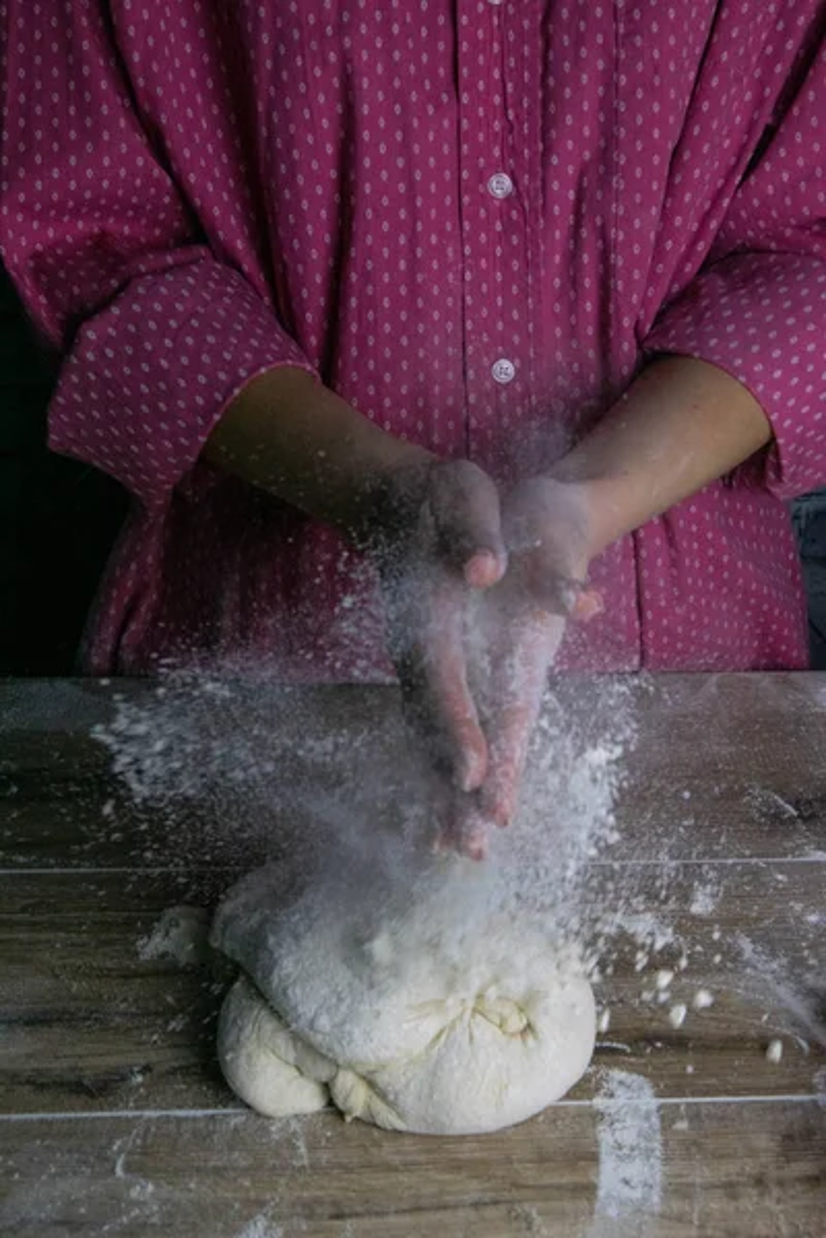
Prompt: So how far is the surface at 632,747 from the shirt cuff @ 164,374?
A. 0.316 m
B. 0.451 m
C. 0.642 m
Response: A

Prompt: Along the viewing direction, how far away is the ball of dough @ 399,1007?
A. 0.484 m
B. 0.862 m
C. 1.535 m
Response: B

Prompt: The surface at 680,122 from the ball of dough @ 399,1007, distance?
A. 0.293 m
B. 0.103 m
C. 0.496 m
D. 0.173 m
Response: C

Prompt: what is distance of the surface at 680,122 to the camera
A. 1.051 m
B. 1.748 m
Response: A

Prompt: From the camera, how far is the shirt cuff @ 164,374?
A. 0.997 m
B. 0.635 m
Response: A

